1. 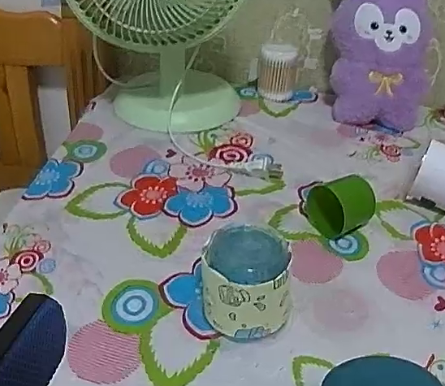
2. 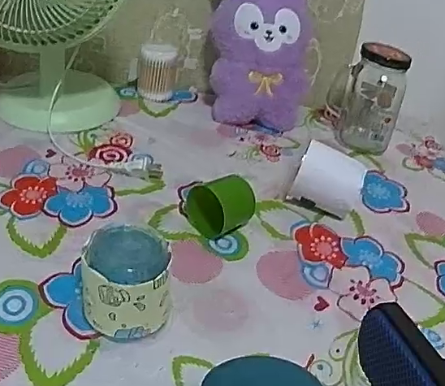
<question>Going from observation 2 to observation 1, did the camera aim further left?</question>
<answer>Yes.</answer>
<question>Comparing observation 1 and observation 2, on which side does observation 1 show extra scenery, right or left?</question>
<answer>Left.</answer>
